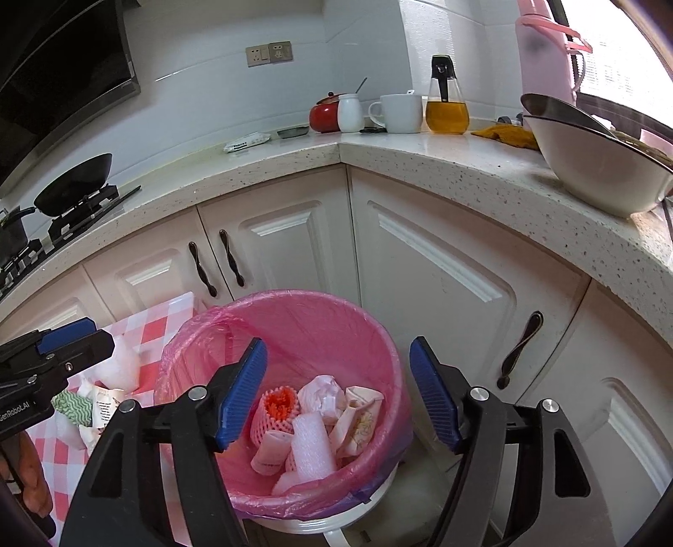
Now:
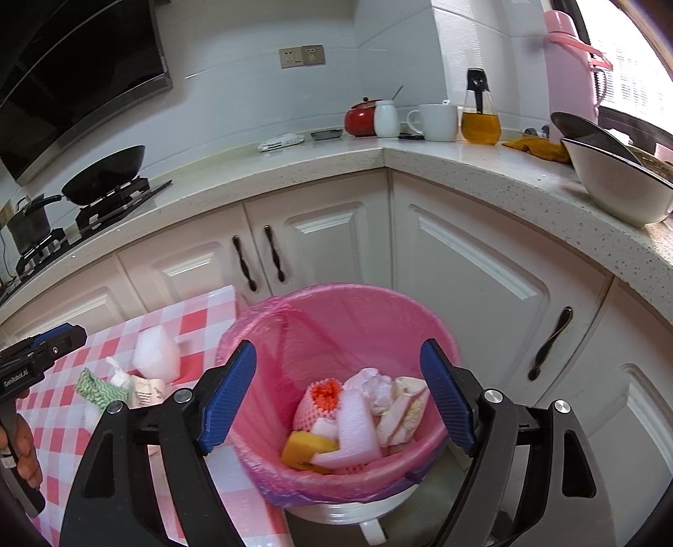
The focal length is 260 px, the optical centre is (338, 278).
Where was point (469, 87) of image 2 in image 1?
[433, 75]
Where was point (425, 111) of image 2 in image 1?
[387, 102]
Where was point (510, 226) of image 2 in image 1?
[469, 221]
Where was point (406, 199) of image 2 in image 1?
[365, 195]
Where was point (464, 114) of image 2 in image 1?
[428, 103]
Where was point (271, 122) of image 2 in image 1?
[238, 122]
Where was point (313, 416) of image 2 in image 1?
[266, 425]
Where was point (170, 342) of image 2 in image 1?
[128, 352]
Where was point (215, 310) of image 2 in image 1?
[174, 318]
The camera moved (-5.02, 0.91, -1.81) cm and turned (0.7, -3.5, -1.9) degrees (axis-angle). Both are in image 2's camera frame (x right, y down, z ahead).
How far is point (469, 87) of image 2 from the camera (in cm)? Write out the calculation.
In image 1: (433, 75)
Lens distortion: too large to triangulate
Depth by eye ≈ 39.7 cm
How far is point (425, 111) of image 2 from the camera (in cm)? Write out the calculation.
In image 1: (387, 102)
Lens distortion: too large to triangulate
Depth by eye ≈ 45.6 cm
